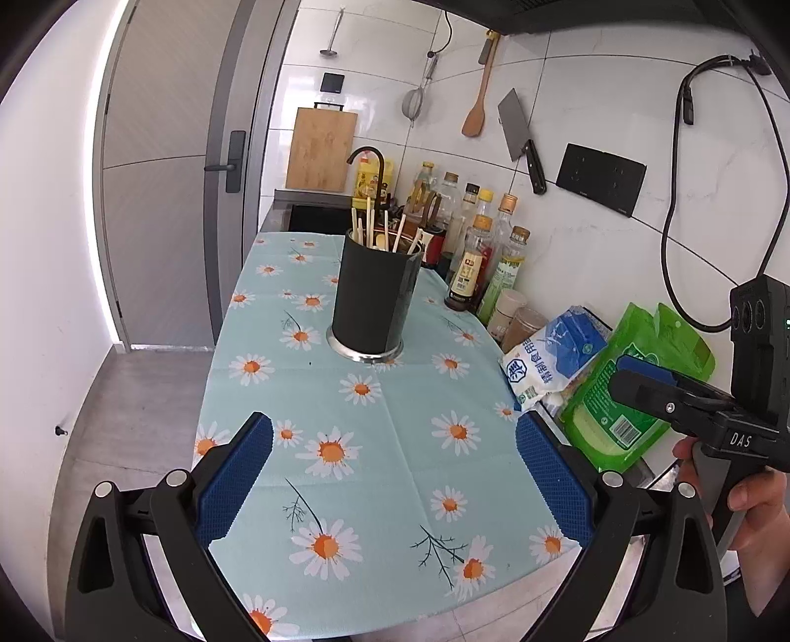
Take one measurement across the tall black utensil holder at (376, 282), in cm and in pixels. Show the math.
Actual span ≈ 9.9 cm
Opposite edges: (337, 290), (409, 304)
Span in the image = √((409 - 337)² + (304 - 290)²) = 73 px
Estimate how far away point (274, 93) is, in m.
0.896
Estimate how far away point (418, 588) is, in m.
0.193
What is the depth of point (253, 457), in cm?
9.1
